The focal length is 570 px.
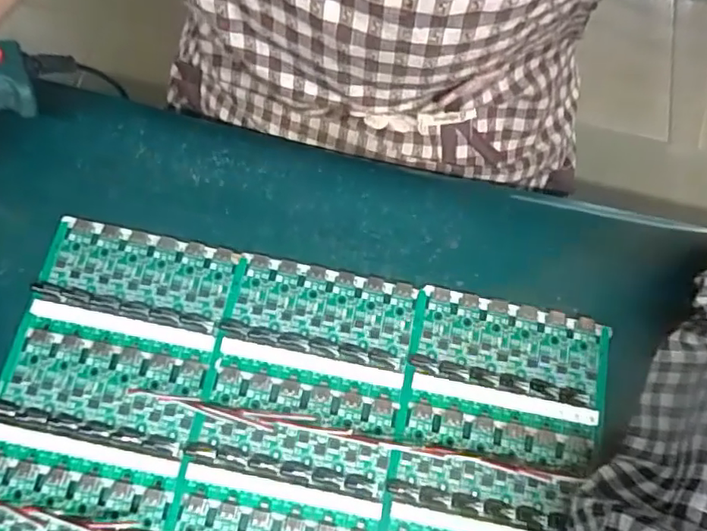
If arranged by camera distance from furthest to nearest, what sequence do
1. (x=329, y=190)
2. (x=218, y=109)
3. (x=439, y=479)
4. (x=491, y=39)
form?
1. (x=218, y=109)
2. (x=329, y=190)
3. (x=439, y=479)
4. (x=491, y=39)

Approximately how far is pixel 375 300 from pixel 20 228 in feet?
0.665

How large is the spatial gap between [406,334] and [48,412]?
0.187 metres

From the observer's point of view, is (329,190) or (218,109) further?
(218,109)

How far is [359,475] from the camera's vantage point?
11.29 inches

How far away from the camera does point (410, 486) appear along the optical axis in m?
0.286

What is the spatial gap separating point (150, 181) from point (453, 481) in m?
0.234

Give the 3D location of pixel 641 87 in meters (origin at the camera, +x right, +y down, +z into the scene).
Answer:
(0.612, -0.378, 1.218)

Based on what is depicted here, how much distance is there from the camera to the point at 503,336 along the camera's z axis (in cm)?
31.1

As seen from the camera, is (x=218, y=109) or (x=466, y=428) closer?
(x=466, y=428)

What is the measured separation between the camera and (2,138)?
1.110 feet

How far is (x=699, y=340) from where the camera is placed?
0.868 ft

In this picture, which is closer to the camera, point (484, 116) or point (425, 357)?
point (425, 357)

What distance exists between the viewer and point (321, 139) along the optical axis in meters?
0.381

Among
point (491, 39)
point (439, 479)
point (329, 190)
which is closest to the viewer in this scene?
point (491, 39)

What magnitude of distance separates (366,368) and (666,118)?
1.151m

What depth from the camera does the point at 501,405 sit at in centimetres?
29.9

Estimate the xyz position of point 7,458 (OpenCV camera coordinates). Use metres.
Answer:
(-0.170, 0.095, 0.281)

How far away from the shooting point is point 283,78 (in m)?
0.311

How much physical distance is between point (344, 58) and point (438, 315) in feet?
0.466

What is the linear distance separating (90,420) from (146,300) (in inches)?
2.60

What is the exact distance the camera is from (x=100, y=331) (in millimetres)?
302

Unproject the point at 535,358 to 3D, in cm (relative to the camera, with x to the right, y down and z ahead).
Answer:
(9.8, 5.0, 30.8)
